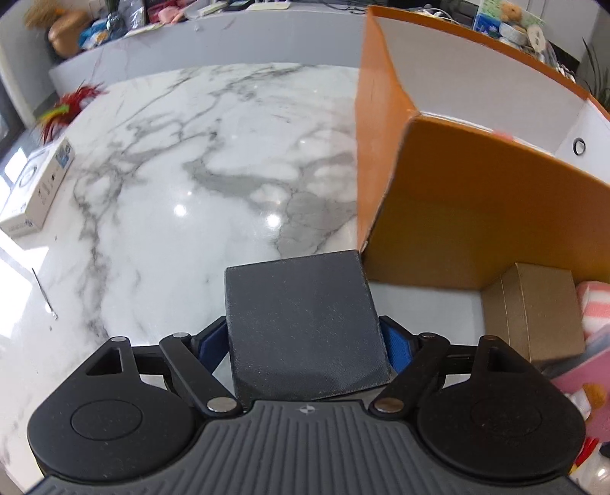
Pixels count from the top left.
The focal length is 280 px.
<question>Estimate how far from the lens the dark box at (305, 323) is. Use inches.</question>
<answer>The dark box at (305, 323) sits about 4.8 in away.</answer>
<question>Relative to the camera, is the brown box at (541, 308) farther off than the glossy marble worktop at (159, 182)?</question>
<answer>No.</answer>
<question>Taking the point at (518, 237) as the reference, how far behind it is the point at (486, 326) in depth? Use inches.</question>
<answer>1.7 in behind.</answer>
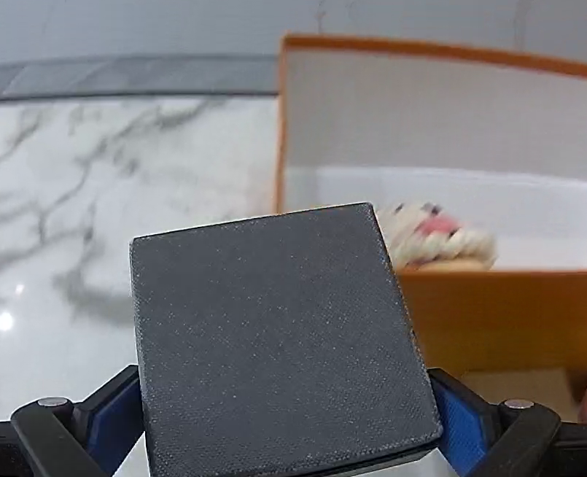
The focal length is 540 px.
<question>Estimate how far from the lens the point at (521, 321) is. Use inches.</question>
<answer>The point at (521, 321) sits about 8.8 in away.</answer>
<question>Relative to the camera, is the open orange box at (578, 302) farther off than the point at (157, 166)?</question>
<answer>No.</answer>
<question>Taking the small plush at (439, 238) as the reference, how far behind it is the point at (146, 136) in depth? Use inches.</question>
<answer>7.9 in behind.</answer>
